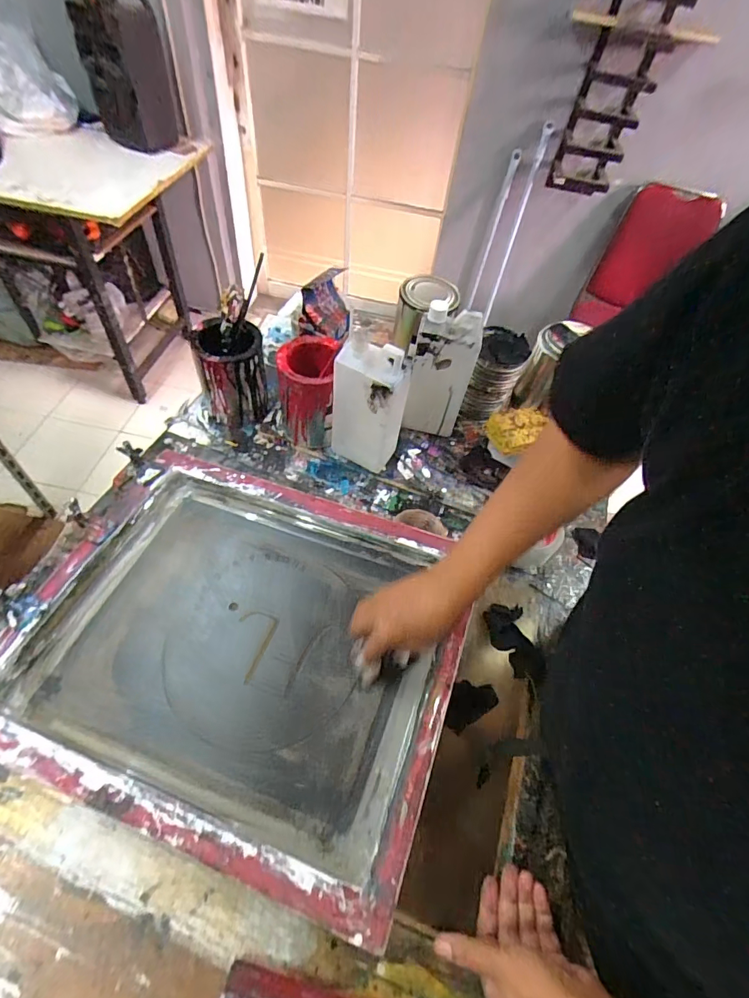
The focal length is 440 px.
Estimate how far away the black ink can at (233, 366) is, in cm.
74.3
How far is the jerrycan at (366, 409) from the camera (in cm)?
66.7
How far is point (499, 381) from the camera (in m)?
0.744
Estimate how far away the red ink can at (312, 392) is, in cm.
72.0
